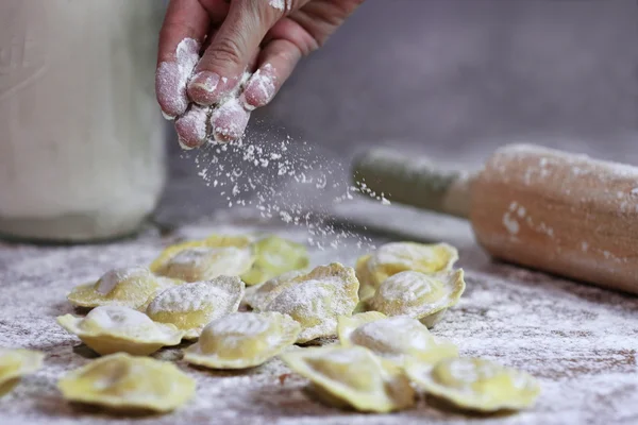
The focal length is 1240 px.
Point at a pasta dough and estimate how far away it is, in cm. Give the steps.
Position in the image: (129, 384)
Edge pixels: (59, 381), (195, 387)
Size in pixels = √((195 - 59)² + (387 - 381)²) = 136 px
True size ≈ 5.6 cm
Depth = focal length × true size / size in pixels = 1240 × 5.6 / 136 = 51.1 cm
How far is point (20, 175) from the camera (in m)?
0.720
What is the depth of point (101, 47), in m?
0.713
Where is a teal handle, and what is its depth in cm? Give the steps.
Position in the image: (413, 182)
Edge pixels: (353, 164), (469, 198)
Size in pixels = √((469 - 353)² + (198 - 164)²) = 121 px
True size ≈ 7.7 cm
Depth = focal length × true size / size in pixels = 1240 × 7.7 / 121 = 78.9 cm
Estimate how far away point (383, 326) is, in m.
0.550
